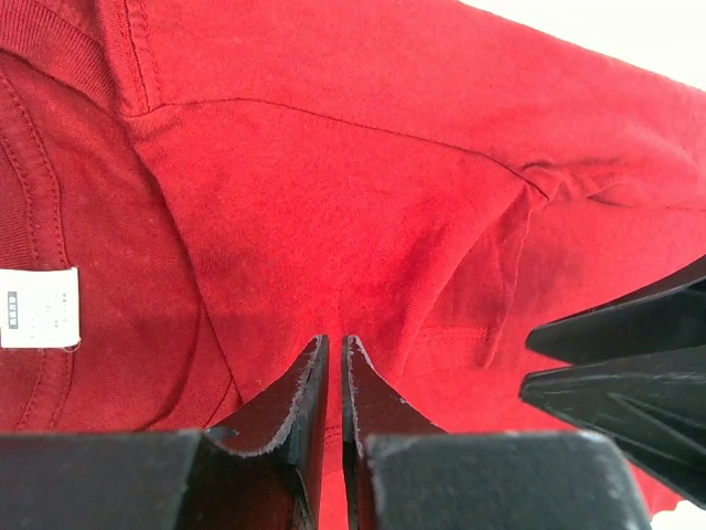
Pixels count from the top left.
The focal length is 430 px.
is there a small white label here
(Y/N) Y.
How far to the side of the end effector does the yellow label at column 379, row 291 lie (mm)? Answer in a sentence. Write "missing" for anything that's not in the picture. missing
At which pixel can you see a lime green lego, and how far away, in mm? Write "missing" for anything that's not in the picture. missing
